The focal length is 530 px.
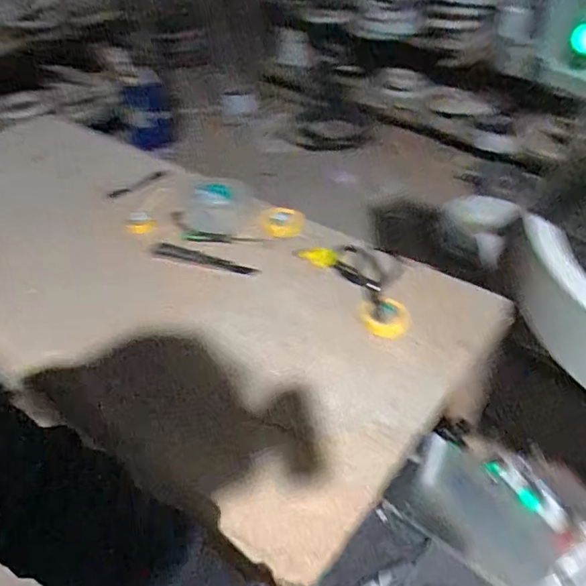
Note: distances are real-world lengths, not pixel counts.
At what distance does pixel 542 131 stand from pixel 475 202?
1.399 ft

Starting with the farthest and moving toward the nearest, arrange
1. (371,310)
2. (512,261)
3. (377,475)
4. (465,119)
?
(465,119) > (512,261) > (371,310) > (377,475)

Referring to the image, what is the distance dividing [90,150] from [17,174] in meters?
0.142

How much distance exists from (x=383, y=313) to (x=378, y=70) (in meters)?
1.689

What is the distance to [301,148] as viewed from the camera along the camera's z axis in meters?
2.748

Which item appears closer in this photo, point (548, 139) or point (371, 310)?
point (371, 310)

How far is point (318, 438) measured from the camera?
627 millimetres

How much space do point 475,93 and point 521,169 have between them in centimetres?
37.8

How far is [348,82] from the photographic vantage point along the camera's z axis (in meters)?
2.388

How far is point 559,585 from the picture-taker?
34.05 inches

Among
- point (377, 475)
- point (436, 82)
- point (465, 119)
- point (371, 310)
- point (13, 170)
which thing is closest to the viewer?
point (377, 475)

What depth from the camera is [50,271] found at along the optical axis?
1052mm

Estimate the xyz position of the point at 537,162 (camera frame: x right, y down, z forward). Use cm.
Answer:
(101.5, -54.2, 221.1)

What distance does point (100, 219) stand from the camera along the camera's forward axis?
97.8 cm

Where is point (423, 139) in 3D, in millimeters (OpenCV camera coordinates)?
(612, -723, 2500)

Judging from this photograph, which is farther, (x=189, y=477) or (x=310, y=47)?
(x=310, y=47)

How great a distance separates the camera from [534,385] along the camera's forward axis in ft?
2.719

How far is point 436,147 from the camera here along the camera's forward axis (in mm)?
2501

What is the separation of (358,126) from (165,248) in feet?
6.419

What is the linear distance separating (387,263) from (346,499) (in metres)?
0.393

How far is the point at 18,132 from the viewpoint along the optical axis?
100.2cm

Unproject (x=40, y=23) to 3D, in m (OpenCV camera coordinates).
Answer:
(-0.727, -0.778, 1.534)

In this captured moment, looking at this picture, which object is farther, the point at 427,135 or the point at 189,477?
the point at 427,135
